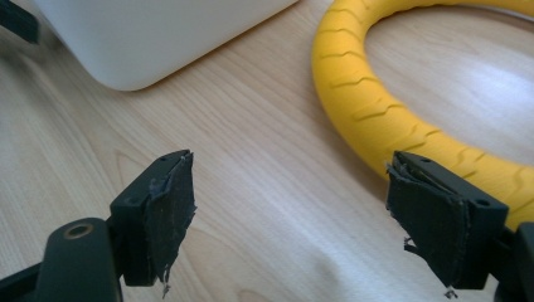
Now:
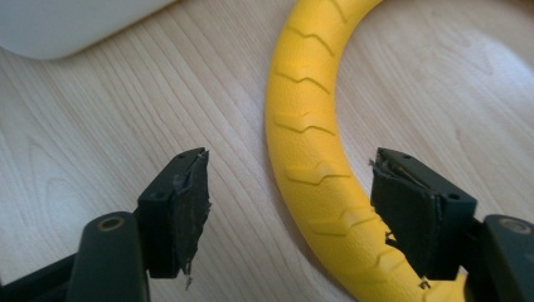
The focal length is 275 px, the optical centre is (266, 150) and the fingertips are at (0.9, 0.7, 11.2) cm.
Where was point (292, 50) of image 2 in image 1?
[330, 40]
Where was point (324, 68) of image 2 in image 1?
[356, 47]
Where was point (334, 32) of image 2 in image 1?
[356, 27]
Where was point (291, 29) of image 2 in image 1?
[324, 31]
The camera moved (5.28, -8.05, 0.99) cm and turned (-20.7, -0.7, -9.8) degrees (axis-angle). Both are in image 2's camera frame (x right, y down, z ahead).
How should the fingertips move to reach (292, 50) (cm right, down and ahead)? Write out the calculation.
Same point in image 1: (330, 40)
Lens distortion: small
With the camera's turn undone = (330, 40) rotated by (20.7, 0.7, 9.8) degrees = (382, -84)
Disparity in y = -84 − 50 = -134 px
Pixels from centre = -84 − 150 = -234 px
Depth = (focal length × move down − pixels from centre × move ahead) / disparity = (275 × (-8.05) − (-234) × 0.99) / (-134) = (-2213.75 − (-231.66)) / (-134) = -1982.09 / (-134) = 14.8 cm
Right of the camera = (x − centre x) × depth / focal length = (292 − 266) × 14.8 / 275 = 1.4 cm
Down from the camera = (y − centre y) × depth / focal length = (50 − 150) × 14.8 / 275 = -5.4 cm
From the fingertips = (right, down, depth) − fingertips = (1.4, -5.4, 14.8) − (0.9, 0.7, 11.2) = (0.5, -6.1, 3.6) cm
Would closing now pinch that exact spot? no
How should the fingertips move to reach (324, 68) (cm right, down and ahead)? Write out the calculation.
Same point in image 1: (356, 47)
Lens distortion: small
With the camera's turn undone = (356, 47) rotated by (20.7, 0.7, 9.8) degrees = (411, -68)
Disparity in y = -68 − 68 = -136 px
Pixels from centre = -68 − 150 = -218 px
Depth = (focal length × move down − pixels from centre × move ahead) / disparity = (275 × (-8.05) − (-218) × 0.99) / (-136) = (-2213.75 − (-215.82)) / (-136) = -1997.93 / (-136) = 14.7 cm
Right of the camera = (x − centre x) × depth / focal length = (324 − 266) × 14.7 / 275 = 3.1 cm
Down from the camera = (y − centre y) × depth / focal length = (68 − 150) × 14.7 / 275 = -4.4 cm
From the fingertips = (right, down, depth) − fingertips = (3.1, -4.4, 14.7) − (0.9, 0.7, 11.2) = (2.2, -5.1, 3.5) cm
Would closing now pinch that exact spot? no
